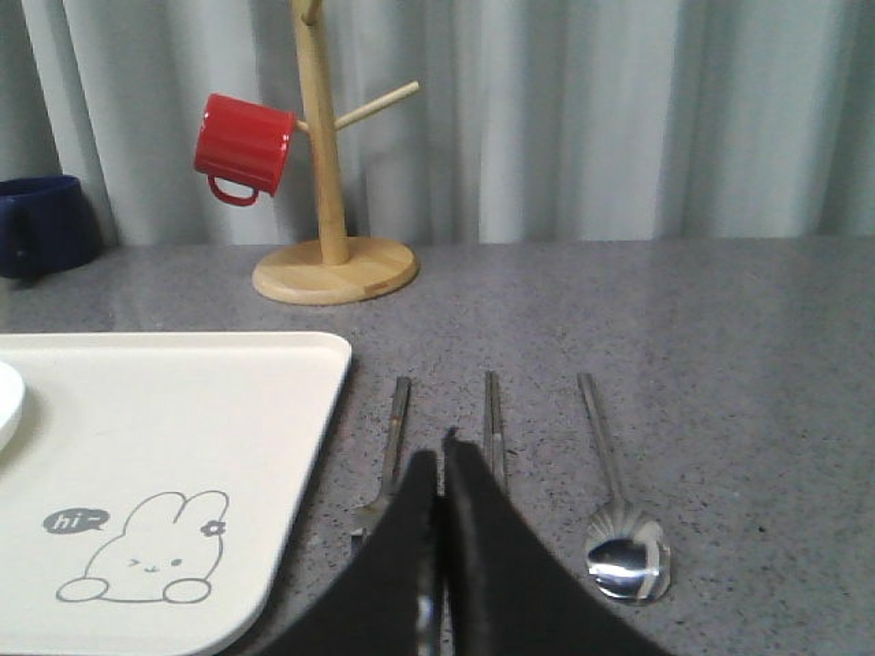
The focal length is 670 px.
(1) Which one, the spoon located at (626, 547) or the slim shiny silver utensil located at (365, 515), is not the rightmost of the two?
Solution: The slim shiny silver utensil
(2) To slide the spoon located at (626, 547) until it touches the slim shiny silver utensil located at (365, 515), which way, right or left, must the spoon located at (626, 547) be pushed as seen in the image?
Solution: Left
